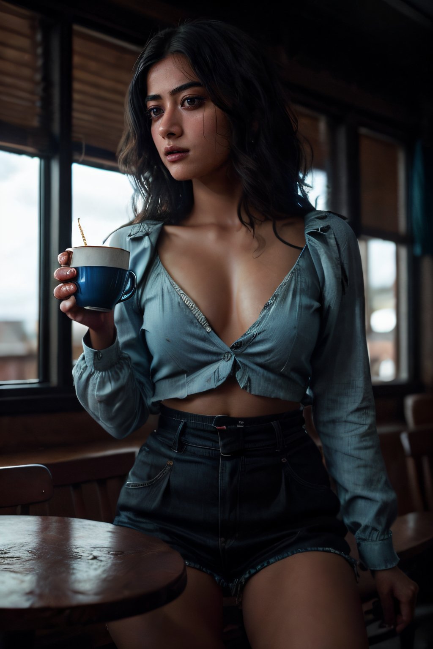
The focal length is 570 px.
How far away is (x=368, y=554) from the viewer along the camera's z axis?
117 cm

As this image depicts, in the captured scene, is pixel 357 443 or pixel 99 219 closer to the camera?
pixel 357 443

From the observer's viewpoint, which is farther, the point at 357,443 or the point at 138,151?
the point at 138,151

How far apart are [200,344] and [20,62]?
1.93 meters

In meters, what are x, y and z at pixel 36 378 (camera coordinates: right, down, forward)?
(-0.80, 0.24, 2.53)

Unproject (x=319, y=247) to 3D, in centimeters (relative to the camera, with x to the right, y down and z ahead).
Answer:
(23, -17, 127)

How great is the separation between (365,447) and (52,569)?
70 cm

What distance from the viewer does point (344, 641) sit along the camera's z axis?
2.97 feet

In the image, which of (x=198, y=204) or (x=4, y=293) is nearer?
(x=198, y=204)

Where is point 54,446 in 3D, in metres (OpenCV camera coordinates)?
(-0.69, 0.52, 2.41)

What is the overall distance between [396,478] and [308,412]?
3.83ft

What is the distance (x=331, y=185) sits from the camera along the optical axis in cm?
400

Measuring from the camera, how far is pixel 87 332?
1.12 m

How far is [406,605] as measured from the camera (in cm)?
113

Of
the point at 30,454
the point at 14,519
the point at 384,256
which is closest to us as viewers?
the point at 14,519

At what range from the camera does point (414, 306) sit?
14.6 ft

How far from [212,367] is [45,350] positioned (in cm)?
156

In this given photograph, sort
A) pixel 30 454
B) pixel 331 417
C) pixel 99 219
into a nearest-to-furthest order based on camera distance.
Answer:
pixel 331 417, pixel 30 454, pixel 99 219

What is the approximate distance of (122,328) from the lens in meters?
1.28

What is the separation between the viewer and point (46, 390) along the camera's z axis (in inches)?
95.9

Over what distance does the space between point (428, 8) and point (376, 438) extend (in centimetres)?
342

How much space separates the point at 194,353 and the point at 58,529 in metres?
0.42

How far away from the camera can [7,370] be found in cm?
257
